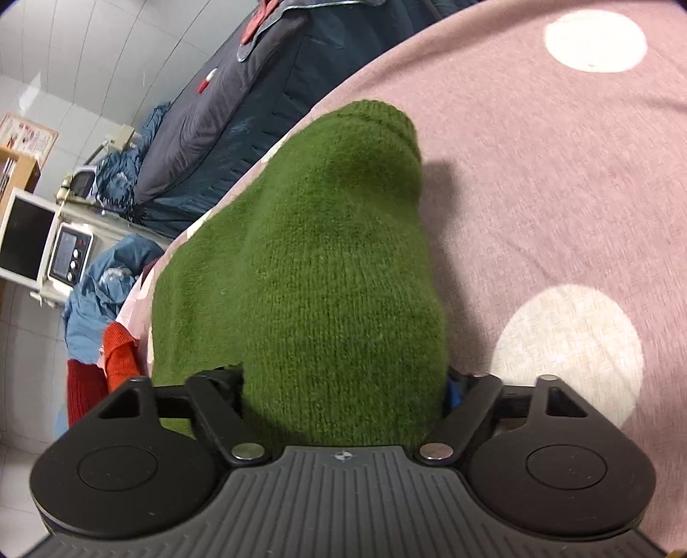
- From the camera's point of view, is point (460, 116) or point (162, 154) farther away?
- point (162, 154)
- How far does the camera sit from point (617, 233) in centimeters?
- 9.3 cm
- Next: point (491, 177) or point (536, 422), which is closer to the camera?
- point (536, 422)
- distance from camera to point (466, 81) in centimeters?
- 17.3 cm
- What depth would a depth sensor at the camera report for point (428, 414) in centimeters?
- 8.4 cm
